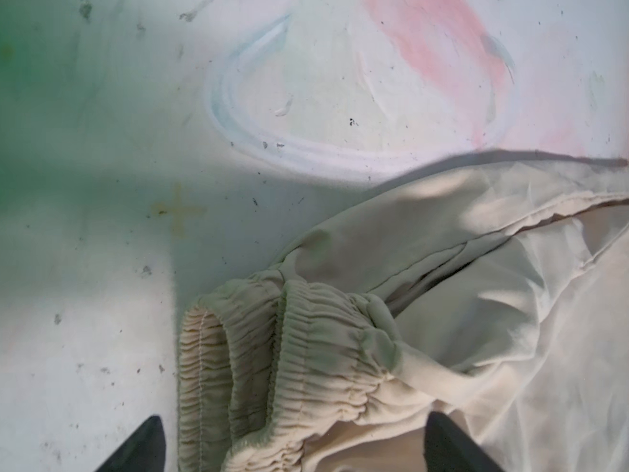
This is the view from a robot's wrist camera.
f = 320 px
Only counting the approach direction, the beige cloth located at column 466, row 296 is forward of the fingertip plane by 93 mm.
Measured sideways from the fingers, the position of the beige cloth is 104 mm to the right.
